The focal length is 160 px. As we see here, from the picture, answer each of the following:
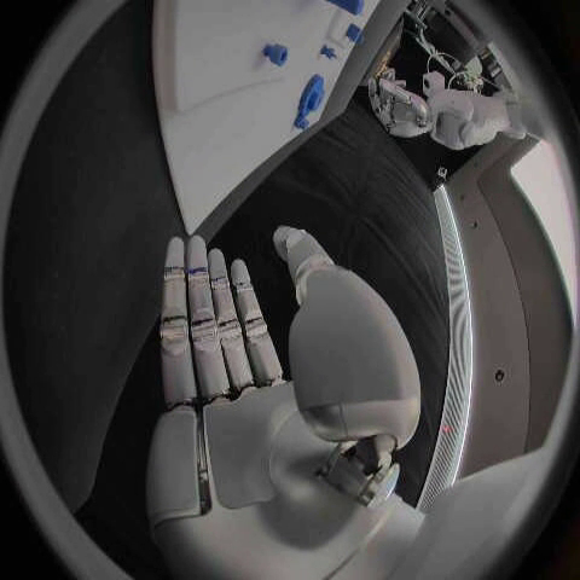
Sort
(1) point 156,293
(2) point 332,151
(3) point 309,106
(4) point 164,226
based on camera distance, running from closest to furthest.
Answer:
(4) point 164,226 < (1) point 156,293 < (3) point 309,106 < (2) point 332,151

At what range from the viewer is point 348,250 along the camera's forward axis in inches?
31.79

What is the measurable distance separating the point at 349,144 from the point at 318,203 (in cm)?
82.4

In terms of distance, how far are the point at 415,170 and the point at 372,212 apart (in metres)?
1.776

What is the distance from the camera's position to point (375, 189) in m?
1.074

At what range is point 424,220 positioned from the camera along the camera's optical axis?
1.333 metres

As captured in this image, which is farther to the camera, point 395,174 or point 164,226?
point 395,174

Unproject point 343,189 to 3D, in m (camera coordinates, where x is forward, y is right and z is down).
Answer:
(0.929, 0.372, -0.514)

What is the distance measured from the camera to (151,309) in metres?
0.156

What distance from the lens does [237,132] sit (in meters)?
0.127

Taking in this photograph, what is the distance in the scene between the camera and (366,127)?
1.449m

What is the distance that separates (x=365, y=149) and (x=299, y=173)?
97.3 cm

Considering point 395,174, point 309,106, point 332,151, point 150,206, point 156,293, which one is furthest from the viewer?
point 395,174

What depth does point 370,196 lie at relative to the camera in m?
1.019

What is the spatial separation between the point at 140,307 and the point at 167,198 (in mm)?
100

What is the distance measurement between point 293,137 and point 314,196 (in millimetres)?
609

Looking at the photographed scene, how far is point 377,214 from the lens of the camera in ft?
3.248

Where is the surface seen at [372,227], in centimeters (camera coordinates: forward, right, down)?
(93.1, 56.0, -31.7)

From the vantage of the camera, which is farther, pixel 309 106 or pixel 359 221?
pixel 359 221

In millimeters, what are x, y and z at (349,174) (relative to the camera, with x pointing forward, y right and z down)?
(1001, 458, -656)

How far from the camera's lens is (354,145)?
3.838 feet

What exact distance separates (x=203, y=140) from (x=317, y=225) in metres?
0.731

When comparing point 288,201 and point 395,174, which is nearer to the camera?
point 288,201
